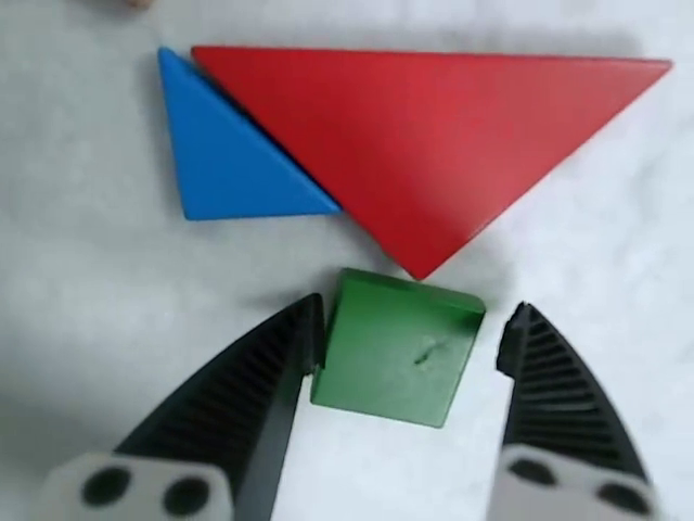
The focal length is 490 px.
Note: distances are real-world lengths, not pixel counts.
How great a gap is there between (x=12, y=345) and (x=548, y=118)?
5.48 inches

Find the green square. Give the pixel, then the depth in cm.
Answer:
[396, 364], 12.0 cm

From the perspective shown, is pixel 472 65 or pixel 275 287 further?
pixel 275 287

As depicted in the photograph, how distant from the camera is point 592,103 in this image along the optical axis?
102mm

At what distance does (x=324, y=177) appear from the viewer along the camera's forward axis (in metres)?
0.10

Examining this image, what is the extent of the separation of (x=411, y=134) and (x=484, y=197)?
0.02 meters

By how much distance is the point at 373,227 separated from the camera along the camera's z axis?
10.9 cm

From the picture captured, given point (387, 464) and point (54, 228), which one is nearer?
point (54, 228)

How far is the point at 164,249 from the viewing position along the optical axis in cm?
11.8

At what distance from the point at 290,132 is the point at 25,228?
6.9 centimetres

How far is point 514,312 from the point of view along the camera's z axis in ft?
0.38

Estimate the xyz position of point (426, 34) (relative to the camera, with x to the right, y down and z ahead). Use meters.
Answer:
(0.015, -0.050, 0.107)

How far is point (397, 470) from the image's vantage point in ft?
0.46

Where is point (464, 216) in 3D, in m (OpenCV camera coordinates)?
(0.024, -0.010, 0.109)

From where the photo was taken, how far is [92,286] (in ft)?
0.39

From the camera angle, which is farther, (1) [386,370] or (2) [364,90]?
(1) [386,370]

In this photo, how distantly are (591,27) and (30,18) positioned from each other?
4.79 inches

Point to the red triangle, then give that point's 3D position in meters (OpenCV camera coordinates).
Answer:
(434, 142), at (0.016, -0.025, 0.104)

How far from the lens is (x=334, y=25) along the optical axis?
10.6 cm
